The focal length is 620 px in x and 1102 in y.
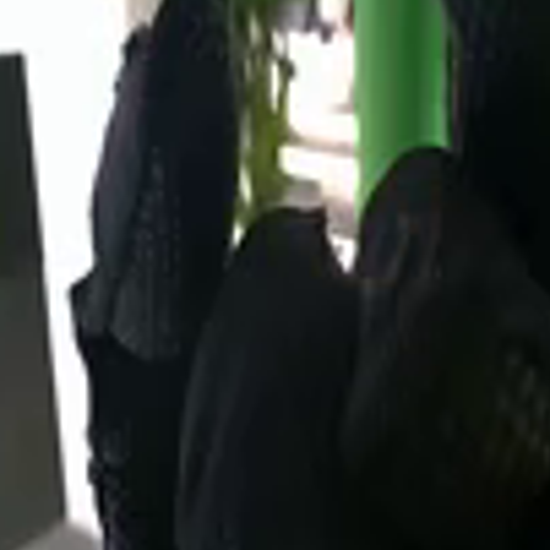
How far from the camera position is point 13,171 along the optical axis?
0.797 meters

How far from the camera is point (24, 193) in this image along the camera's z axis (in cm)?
80.8

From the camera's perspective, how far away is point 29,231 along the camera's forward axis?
32.12 inches

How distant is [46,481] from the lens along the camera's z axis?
0.864m

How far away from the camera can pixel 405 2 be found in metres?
1.248

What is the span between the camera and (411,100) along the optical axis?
1.272 metres

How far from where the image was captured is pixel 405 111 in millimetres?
1277
